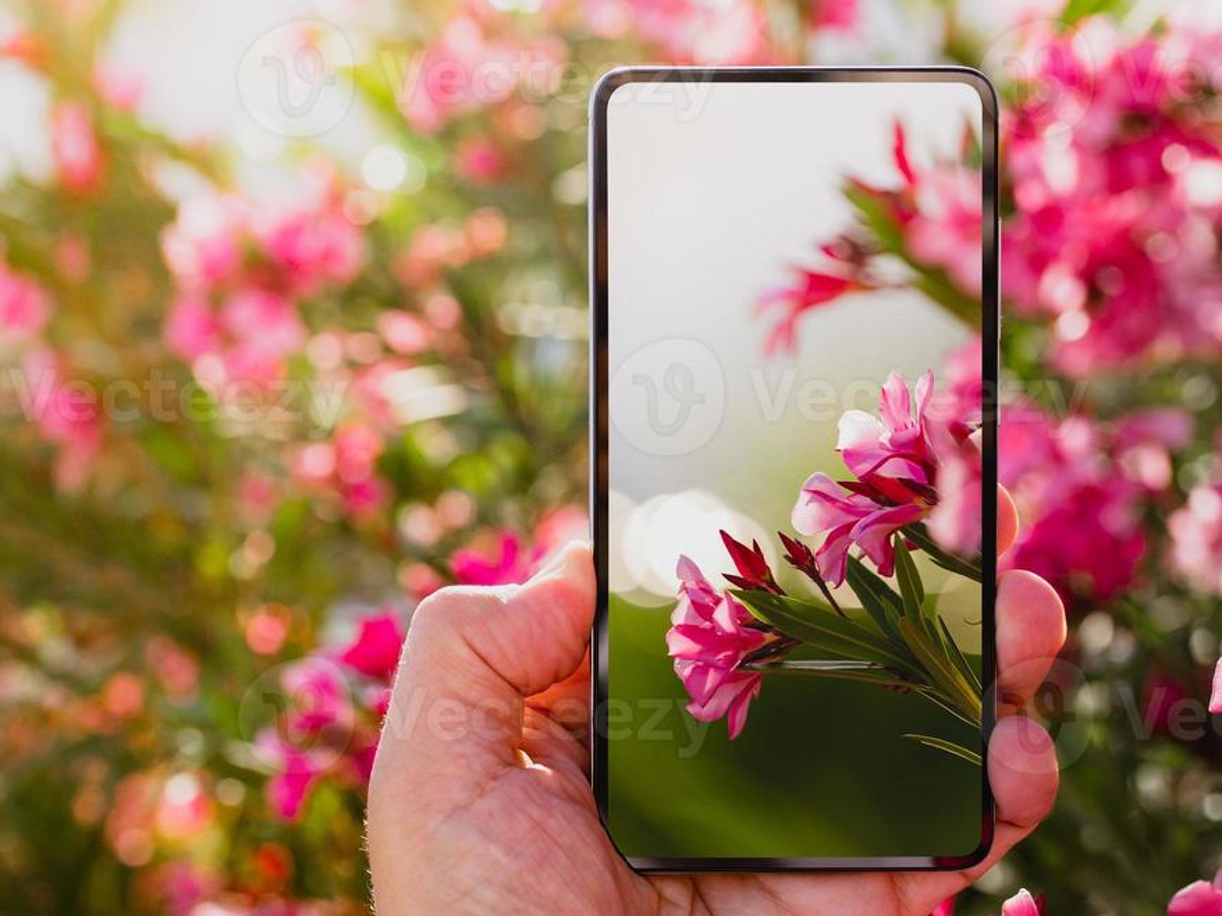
how far between the smartphone @ (794, 465) and the surface at (838, 732)
I need it in cm. Approximately 5.3 centimetres.
how far between the surface at (625, 176) and the surface at (490, 894)
I need it in cm. Approximately 14.6 centimetres.
Give me the range from the camera to the surface at (838, 732). I need it in cm. Approximately 36.5 centimetres.
Find the distance between the surface at (490, 894) and the camera. I need it in cm. Approximately 36.3 centimetres.
